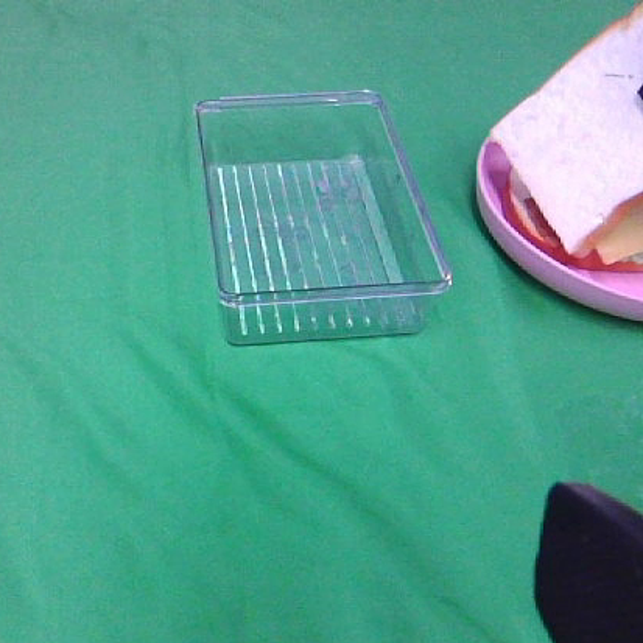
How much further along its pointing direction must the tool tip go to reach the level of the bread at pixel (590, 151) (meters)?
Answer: 0.367 m
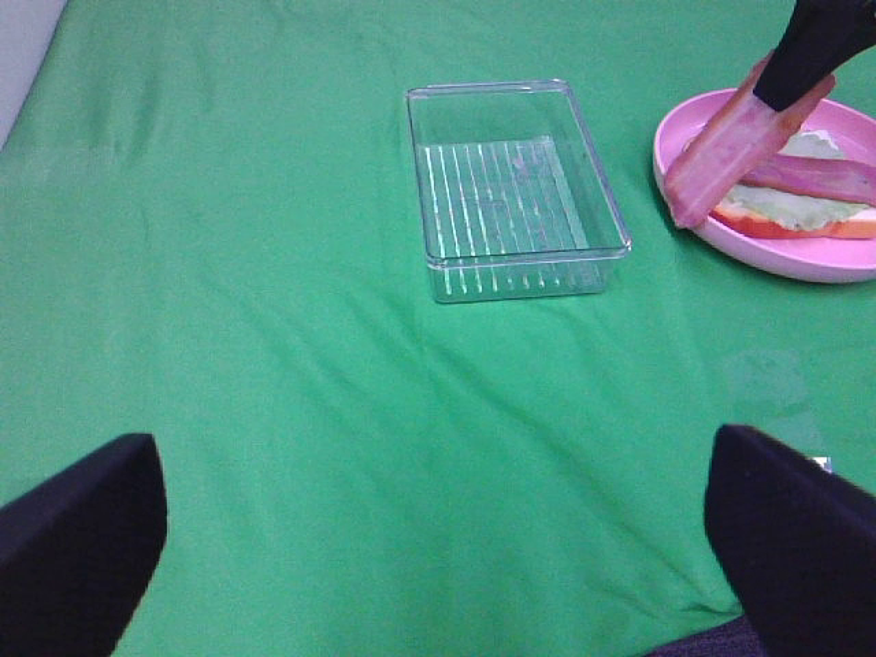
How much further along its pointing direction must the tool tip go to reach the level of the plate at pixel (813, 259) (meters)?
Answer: 0.328 m
